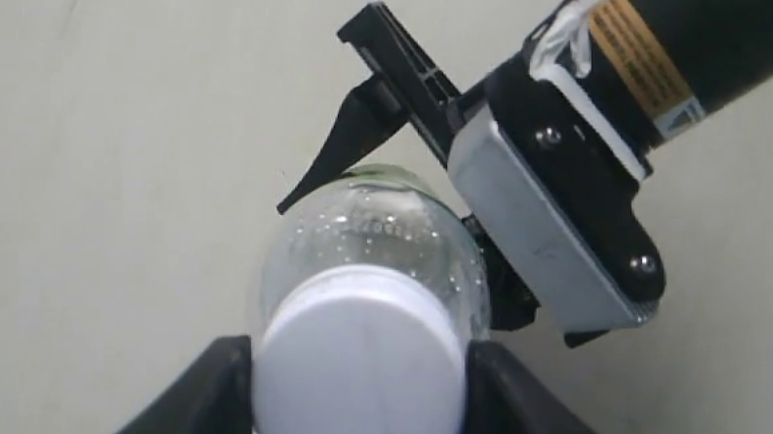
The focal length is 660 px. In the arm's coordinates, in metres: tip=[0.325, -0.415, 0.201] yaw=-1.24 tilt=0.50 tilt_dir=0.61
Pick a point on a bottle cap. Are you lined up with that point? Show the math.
Bottle cap: pixel (359, 397)
Going straight down, the gripper lands at: (427, 325)
Error right in the picture: about 0.002 m
Error up in the picture: about 0.002 m
Picture right, in the arm's axes = (cos(yaw), sin(yaw)) = (cos(-1.24), sin(-1.24)) = (0.325, -0.946)
Picture up, in the arm's axes = (-sin(yaw), cos(yaw)) = (0.946, 0.325)
Move = error right * picture right + error up * picture up = 0.002 * (0.325, -0.946) + 0.002 * (0.946, 0.325) = (0.003, -0.001) m
Goal = tip + move = (0.325, -0.415) + (0.003, -0.001) = (0.328, -0.416) m
Distance to move = sqrt(0.003^2 + (-0.001)^2) = 0.003 m
Lined up (within 0.02 m)? 0.003 < 0.02, so yes
